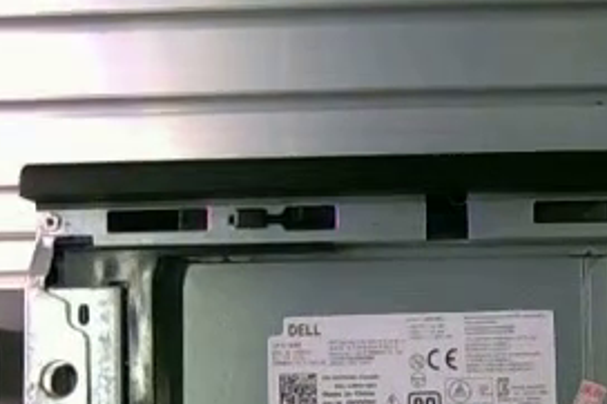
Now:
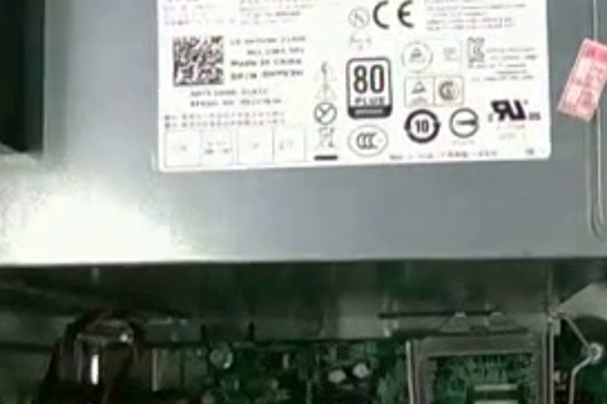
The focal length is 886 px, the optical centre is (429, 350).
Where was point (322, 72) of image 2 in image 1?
[390, 402]
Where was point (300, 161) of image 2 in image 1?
out of view
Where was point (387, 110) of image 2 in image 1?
out of view
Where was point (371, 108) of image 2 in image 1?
out of view
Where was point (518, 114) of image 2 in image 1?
out of view
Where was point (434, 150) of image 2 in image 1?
out of view
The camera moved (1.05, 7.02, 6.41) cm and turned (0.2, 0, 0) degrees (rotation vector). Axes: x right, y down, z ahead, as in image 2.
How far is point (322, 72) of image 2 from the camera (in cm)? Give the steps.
Same point in image 1: (390, 402)
Lens distortion: small
With the camera's turn undone = (390, 402) rotated by (-0.2, 0, 0) degrees = (390, 405)
Shift in y = 405 − 72 = 333 px
Pixels from centre = 405 − 350 = 55 px
Depth = (focal length × move down − pixels from centre × move ahead) ÷ shift = (886 × 7.02 − 55 × 6.41) ÷ 333 = (6219.72 − 352.55) ÷ 333 = 5867.17 ÷ 333 = 17.6 cm
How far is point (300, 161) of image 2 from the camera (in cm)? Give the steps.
Same point in image 1: out of view, so can't triangulate
Depth ≈ 17.5 cm
